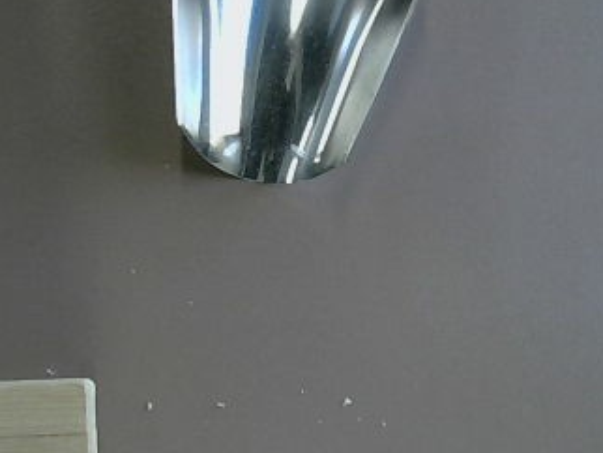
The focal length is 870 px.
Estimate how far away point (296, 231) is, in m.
0.36
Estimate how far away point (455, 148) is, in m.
0.36
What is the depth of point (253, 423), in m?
0.36
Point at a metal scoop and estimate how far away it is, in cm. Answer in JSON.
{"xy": [300, 8], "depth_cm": 33.1}
